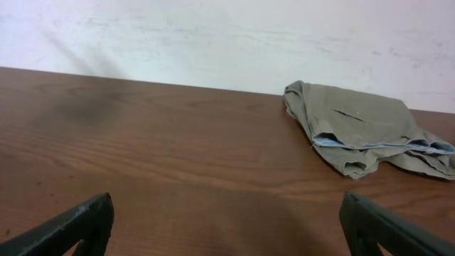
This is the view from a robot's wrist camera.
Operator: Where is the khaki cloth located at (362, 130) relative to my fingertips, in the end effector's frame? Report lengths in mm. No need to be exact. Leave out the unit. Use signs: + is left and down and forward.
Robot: (-258, 115, 322)
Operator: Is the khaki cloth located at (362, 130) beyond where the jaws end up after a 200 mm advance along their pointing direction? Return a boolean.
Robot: true
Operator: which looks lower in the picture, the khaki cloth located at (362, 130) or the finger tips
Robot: the finger tips
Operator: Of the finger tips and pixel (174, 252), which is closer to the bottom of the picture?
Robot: pixel (174, 252)
